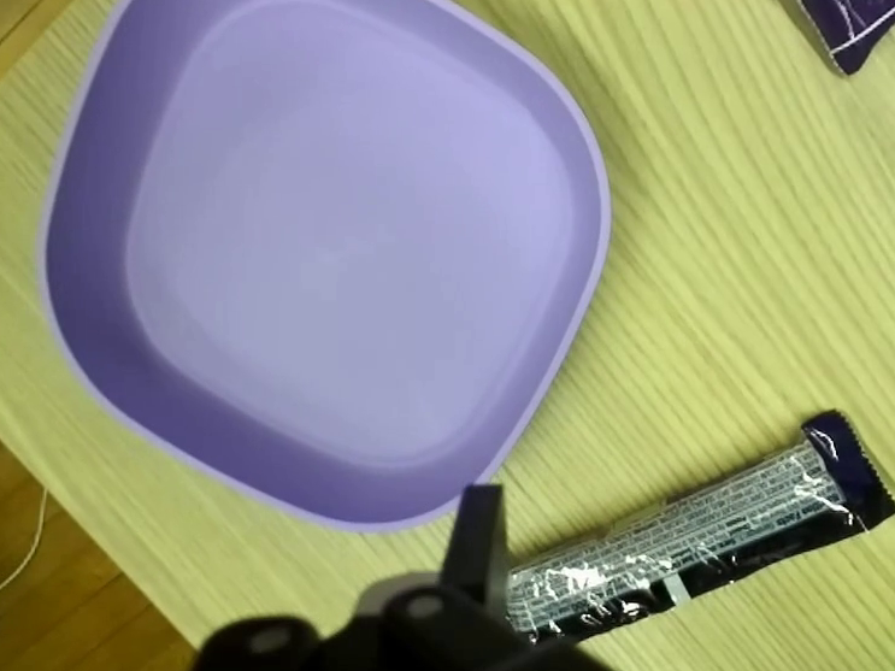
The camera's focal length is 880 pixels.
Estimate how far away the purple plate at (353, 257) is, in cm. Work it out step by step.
Physical size ≈ 18.5 cm
Opposite edges: (67, 130), (572, 339)
Apparent size = √((572 - 67)² + (339 - 130)²) = 547 px
Distance from the camera = focal length × physical size / apparent size = 880 × 18.5 / 547 = 29.8 cm
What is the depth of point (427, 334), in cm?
33.2
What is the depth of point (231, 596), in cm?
36.9
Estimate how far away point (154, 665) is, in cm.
123.9
